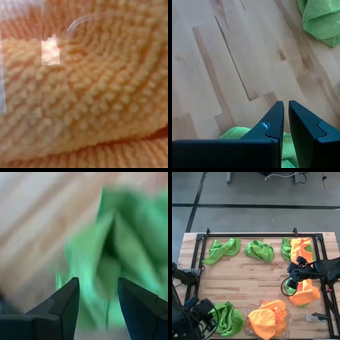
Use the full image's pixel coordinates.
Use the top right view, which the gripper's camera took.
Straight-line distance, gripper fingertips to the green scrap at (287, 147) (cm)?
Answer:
11.8 centimetres
